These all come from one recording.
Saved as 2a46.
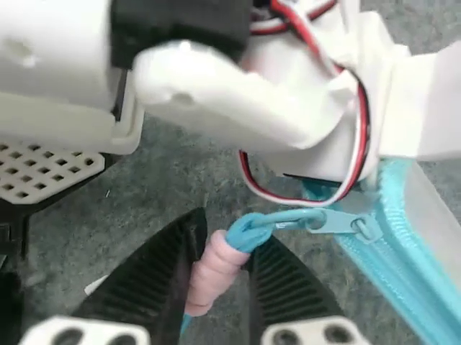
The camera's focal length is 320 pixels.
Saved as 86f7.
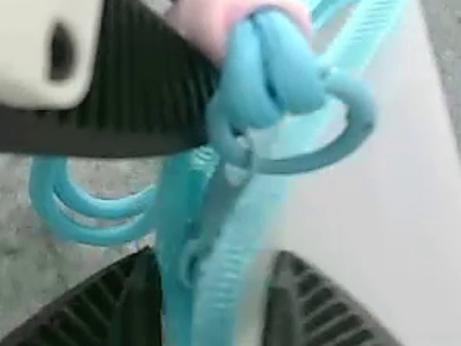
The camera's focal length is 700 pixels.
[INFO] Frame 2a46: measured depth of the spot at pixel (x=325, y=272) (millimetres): 267
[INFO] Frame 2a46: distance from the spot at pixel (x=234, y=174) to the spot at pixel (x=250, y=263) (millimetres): 142
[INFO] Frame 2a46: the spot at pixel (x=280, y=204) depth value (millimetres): 262
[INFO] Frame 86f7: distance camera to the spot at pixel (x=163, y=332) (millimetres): 132
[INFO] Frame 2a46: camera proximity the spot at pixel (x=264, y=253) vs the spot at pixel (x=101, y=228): spot at pixel (x=264, y=253)
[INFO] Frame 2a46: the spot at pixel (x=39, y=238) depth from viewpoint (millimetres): 216
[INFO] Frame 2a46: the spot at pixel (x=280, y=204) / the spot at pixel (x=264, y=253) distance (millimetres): 155
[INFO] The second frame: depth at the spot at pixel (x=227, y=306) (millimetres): 130
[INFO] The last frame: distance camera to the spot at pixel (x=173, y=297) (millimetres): 136
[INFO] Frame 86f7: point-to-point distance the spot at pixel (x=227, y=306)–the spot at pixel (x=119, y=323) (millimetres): 25
